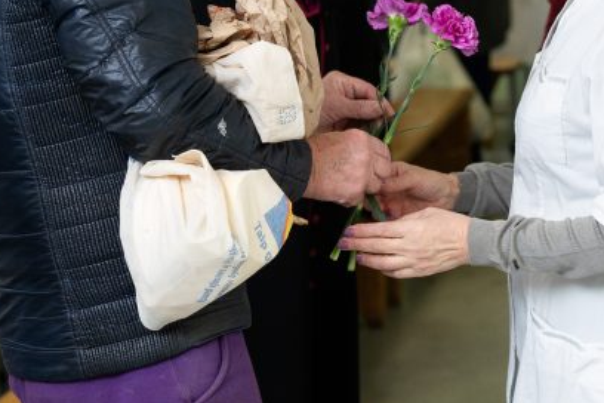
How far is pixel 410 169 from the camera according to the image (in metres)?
2.47

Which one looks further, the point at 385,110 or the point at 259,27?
the point at 385,110

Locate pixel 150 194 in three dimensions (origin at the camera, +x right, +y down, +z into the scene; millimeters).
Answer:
(-176, -8, 1923)

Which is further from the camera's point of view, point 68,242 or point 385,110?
point 385,110

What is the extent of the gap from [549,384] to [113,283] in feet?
1.97

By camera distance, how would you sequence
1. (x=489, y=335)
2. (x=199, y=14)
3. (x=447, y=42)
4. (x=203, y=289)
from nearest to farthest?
(x=203, y=289) < (x=447, y=42) < (x=199, y=14) < (x=489, y=335)

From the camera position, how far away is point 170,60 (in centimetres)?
193

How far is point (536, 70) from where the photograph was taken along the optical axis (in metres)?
2.22

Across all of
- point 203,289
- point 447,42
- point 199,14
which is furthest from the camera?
point 199,14

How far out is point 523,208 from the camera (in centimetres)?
224

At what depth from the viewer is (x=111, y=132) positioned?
6.49 ft

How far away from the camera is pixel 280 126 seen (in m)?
2.07

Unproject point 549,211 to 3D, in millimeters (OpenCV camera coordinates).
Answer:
(331, 13, 2191)

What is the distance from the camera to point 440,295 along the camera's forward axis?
636 centimetres

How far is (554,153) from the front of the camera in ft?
7.07

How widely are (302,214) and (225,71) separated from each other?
0.98 metres

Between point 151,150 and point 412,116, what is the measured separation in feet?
14.9

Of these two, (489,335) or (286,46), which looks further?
(489,335)

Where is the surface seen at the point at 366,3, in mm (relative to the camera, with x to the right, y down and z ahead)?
(126, -388, 3213)

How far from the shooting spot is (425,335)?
585 centimetres

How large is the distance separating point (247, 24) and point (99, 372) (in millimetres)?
476

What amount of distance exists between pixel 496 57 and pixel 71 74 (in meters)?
6.58

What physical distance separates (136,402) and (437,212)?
47 centimetres
